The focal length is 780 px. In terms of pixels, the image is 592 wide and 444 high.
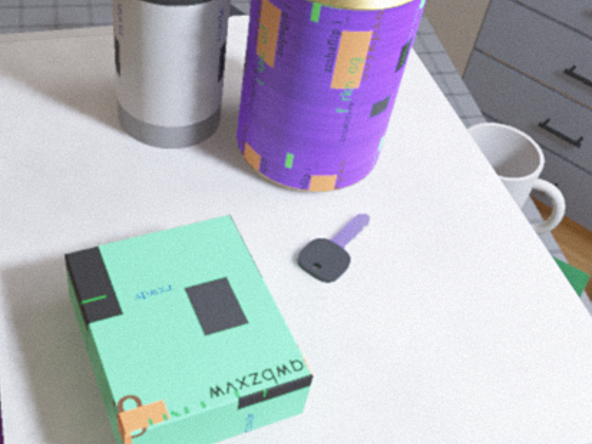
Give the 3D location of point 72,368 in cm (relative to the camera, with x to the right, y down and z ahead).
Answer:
(-8.7, 5.7, 30.1)

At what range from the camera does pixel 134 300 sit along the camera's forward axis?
0.291 metres

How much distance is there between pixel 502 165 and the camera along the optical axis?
0.797m

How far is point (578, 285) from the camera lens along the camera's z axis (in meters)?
0.732

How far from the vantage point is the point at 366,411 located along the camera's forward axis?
30.7 cm

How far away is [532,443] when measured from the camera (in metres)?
0.307

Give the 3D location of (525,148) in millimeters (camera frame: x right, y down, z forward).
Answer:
(221, -71, 767)

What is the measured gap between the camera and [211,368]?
276 millimetres

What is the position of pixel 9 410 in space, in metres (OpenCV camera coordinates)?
(-0.107, 0.070, 0.286)

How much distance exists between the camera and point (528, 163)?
76.8cm

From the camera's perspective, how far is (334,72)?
1.070 feet

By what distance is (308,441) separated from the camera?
0.295 metres
